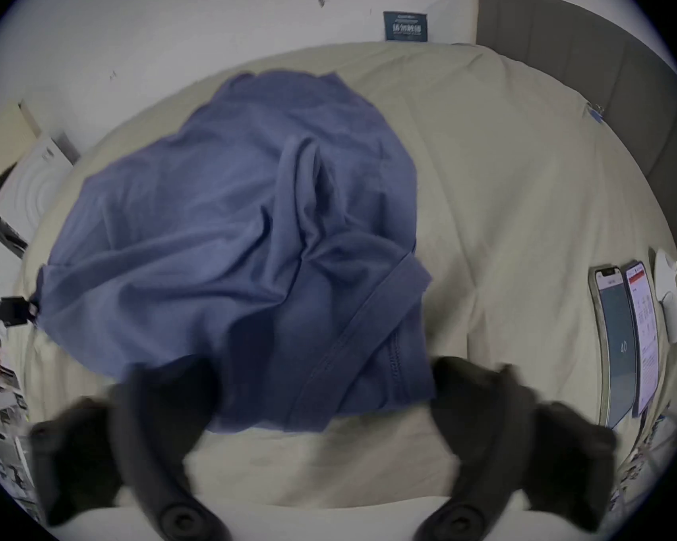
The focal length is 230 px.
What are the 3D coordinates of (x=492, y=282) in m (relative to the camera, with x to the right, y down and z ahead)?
(0.103, 0.009, 0.129)

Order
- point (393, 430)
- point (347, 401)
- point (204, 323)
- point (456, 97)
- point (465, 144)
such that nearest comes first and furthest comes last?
1. point (393, 430)
2. point (347, 401)
3. point (204, 323)
4. point (465, 144)
5. point (456, 97)

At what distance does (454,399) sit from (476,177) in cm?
17.4

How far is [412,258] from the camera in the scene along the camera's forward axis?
164 millimetres

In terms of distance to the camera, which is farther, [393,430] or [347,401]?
[347,401]

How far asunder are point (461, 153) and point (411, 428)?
22.7 centimetres

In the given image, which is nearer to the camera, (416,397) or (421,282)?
(416,397)

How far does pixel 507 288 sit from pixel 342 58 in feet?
1.76

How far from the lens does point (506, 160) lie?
0.17 m

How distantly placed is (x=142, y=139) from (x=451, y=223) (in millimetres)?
602

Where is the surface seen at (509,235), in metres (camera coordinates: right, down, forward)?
(0.131, -0.025, 0.140)

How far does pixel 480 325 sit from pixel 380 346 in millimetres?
66

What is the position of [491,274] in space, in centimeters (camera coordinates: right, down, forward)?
(10.4, 0.4, 13.1)

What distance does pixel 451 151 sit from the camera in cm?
17.9

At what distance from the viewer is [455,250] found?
0.14 m

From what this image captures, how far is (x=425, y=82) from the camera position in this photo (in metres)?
0.25

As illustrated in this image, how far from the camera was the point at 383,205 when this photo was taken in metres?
0.20

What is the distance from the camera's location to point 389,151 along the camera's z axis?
0.22 metres

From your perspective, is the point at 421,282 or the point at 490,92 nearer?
the point at 421,282

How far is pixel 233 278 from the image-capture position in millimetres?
172

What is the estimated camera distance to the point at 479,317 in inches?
4.80

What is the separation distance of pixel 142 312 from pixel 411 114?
0.35 metres

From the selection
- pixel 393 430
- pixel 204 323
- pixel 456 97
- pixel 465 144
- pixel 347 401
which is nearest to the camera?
pixel 393 430
